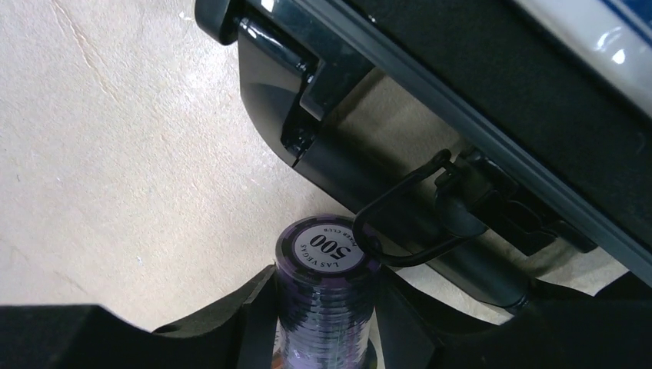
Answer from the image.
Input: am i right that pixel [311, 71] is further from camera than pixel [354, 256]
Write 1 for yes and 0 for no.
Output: 0
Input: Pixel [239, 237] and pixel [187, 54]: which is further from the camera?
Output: pixel [239, 237]
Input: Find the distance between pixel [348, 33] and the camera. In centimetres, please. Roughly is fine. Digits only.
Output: 6
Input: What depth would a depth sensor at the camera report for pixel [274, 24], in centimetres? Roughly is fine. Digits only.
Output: 7
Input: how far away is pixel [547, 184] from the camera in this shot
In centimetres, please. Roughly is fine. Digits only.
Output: 6
